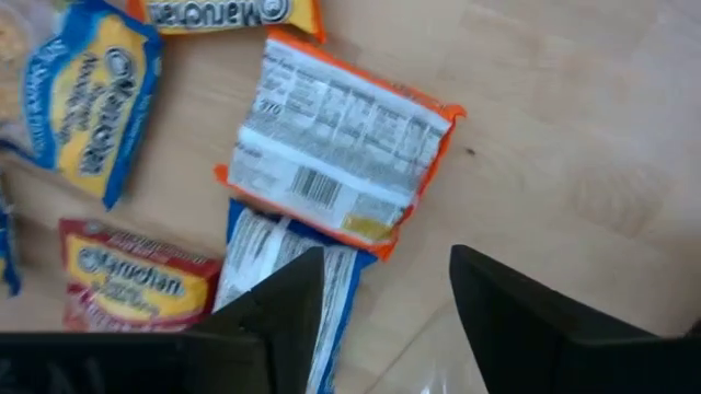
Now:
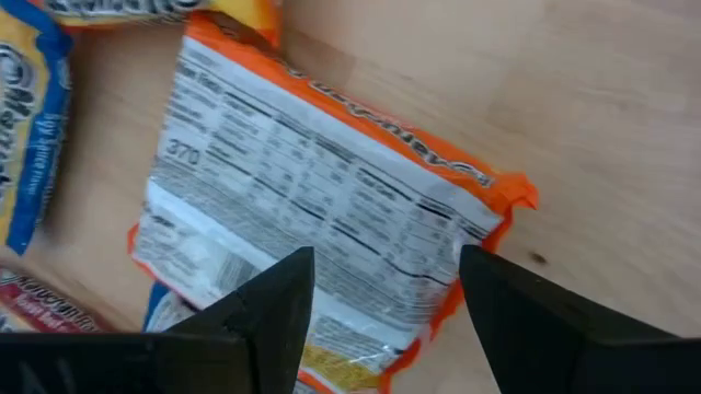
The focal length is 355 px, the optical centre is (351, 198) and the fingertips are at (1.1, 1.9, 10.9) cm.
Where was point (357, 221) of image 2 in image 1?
[377, 135]
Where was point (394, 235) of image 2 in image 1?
[398, 139]
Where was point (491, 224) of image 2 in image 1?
[446, 128]
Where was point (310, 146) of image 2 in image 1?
[349, 96]
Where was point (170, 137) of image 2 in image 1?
[260, 99]
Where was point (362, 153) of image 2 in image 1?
[379, 97]
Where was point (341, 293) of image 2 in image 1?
[370, 178]
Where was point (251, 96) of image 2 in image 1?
[313, 71]
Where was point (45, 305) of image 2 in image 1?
[133, 242]
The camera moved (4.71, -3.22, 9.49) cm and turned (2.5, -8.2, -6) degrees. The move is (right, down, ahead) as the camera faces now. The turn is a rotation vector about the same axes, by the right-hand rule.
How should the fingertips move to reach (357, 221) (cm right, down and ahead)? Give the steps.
Same point in image 1: (377, 135)
Lens distortion: small
Without the rotation = (377, 135) rotated by (-2.5, 8.2, 6) degrees = (434, 155)
Shift in x = 434 − 357 = 77 px
Pixels from centre = 434 − 351 = 83 px
Depth = (focal length × move right − pixels from centre × move ahead) ÷ shift = (355 × 4.71 − 83 × 9.49) ÷ 77 = (1672.05 − 787.67) ÷ 77 = 884.38 ÷ 77 = 11.5 cm
Right of the camera = (x − centre x) × depth ÷ focal length = (357 − 351) × 11.5 ÷ 355 = 0.2 cm
Down from the camera = (y − centre y) × depth ÷ focal length = (221 − 198) × 11.5 ÷ 355 = 0.7 cm
Offset = (right, down, depth) − fingertips = (0.2, 0.7, 11.5) − (1.1, 1.9, 10.9) = (-0.9, -1.2, 0.6) cm
Would closing now pinch that exact spot? maybe
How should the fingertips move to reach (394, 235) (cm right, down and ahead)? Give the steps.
Same point in image 1: (398, 139)
Lens distortion: small
Without the rotation = (398, 139) rotated by (-2.5, 8.2, 6) degrees = (456, 161)
Shift in y = 161 − 235 = -74 px
Pixels from centre = 161 − 198 = -37 px
Depth = (focal length × move down − pixels from centre × move ahead) ÷ shift = (355 × (-3.22) − (-37) × 9.49) ÷ (-74) = (-1143.1 − (-351.13)) ÷ (-74) = -791.97 ÷ (-74) = 10.7 cm
Right of the camera = (x − centre x) × depth ÷ focal length = (394 − 351) × 10.7 ÷ 355 = 1.3 cm
Down from the camera = (y − centre y) × depth ÷ focal length = (235 − 198) × 10.7 ÷ 355 = 1.1 cm
Offset = (right, down, depth) − fingertips = (1.3, 1.1, 10.7) − (1.1, 1.9, 10.9) = (0.2, -0.8, -0.2) cm
Would closing now pinch that exact spot? yes
